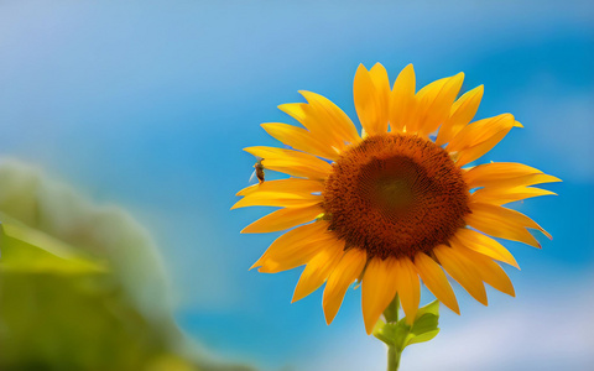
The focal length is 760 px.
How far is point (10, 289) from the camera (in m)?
0.531
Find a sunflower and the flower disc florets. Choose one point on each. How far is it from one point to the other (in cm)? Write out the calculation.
Sunflower: pixel (391, 194), depth ≈ 41.5 cm
Flower disc florets: pixel (395, 196), depth ≈ 41.5 cm
Offset across the image ≈ 0.2 cm
Depth offset = 41.5 - 41.5 = 0.0 cm
Straight-line distance = sqrt(offset across the image^2 + depth offset^2) = sqrt(0.2^2 + 0.0^2) = 0.2 cm
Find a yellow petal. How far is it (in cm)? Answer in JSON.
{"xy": [505, 176], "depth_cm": 40.5}
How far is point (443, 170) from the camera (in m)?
0.410
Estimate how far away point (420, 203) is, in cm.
40.9
